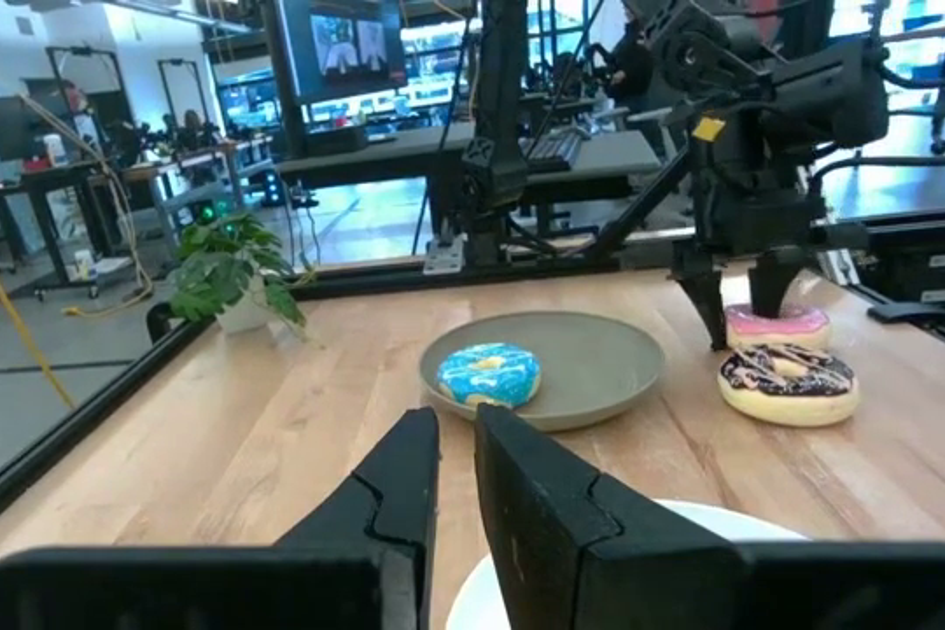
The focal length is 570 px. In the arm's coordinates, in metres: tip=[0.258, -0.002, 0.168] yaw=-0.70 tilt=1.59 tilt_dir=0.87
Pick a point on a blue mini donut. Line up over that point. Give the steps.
Blue mini donut: at (490, 373)
Going straight down, the gripper lands: below the picture
Gap right in the picture ≈ 0.046 m
Gap up in the picture ≈ 0.305 m
Picture right, in the arm's axes = (cos(yaw), sin(yaw)) = (cos(-0.70), sin(-0.70)) = (0.765, -0.644)
Picture up, in the arm's axes = (-sin(yaw), cos(yaw)) = (0.644, 0.765)
Move = gap right · picture right + gap up · picture up = 0.046 · (0.765, -0.644) + 0.305 · (0.644, 0.765) = (0.232, 0.204) m
New position = tip + move = (0.258, -0.002) + (0.232, 0.204) = (0.490, 0.202) m
Distance to move = √(0.232² + 0.204²) = 0.309 m
Lined up before the move (within 0.02 m)? 0.309 ≥ 0.02, so no
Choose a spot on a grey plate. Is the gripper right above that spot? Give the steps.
Grey plate: at (599, 356)
Going straight down, the gripper lands: below the picture
Gap right in the picture ≈ 0.147 m
Gap up in the picture ≈ 0.355 m
Picture right, in the arm's axes = (cos(yaw), sin(yaw)) = (cos(-0.70), sin(-0.70)) = (0.765, -0.644)
Picture up, in the arm's axes = (-sin(yaw), cos(yaw)) = (0.644, 0.765)
Move = gap right · picture right + gap up · picture up = 0.147 · (0.765, -0.644) + 0.355 · (0.644, 0.765) = (0.341, 0.177) m
New position = tip + move = (0.258, -0.002) + (0.341, 0.177) = (0.599, 0.175) m
Distance to move = √(0.341² + 0.177²) = 0.384 m
Lined up (within 0.02 m)? 0.384 ≥ 0.02, so no
